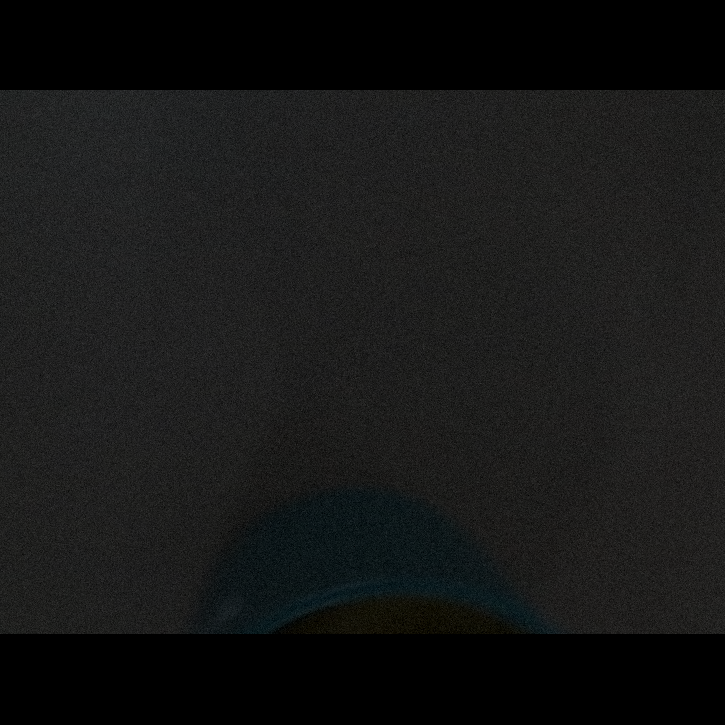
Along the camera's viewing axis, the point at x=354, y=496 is 25 cm out.
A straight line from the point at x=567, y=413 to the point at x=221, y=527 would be 9 cm long.
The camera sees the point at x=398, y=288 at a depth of 26 cm.
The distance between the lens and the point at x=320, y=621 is 25 cm.
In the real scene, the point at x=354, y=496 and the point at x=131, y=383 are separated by 6 cm, point to point.
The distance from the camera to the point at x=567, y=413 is 26 cm.
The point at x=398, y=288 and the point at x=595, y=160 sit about 6 cm from each other.
